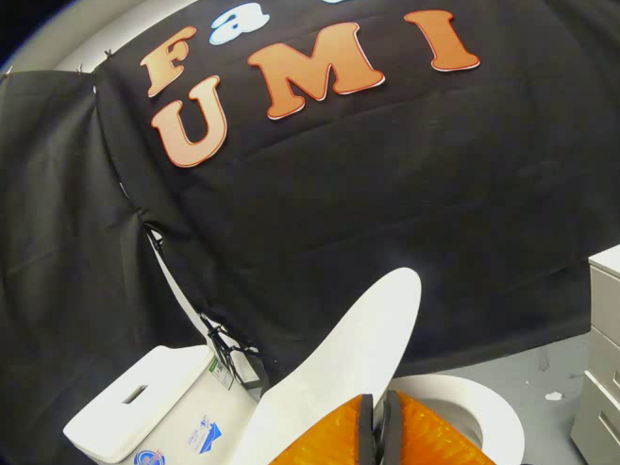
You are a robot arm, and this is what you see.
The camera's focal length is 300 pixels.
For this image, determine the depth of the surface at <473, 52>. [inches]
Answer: Around 26.8 inches
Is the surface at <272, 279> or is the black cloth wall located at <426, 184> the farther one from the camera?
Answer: The surface at <272, 279>
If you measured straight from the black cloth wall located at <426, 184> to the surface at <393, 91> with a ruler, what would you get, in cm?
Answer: Around 35.0 centimeters
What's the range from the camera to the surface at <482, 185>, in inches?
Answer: Around 31.6 inches
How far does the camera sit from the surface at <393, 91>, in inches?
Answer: Around 31.4 inches
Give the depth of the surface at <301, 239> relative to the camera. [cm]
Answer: Around 104.2 centimeters
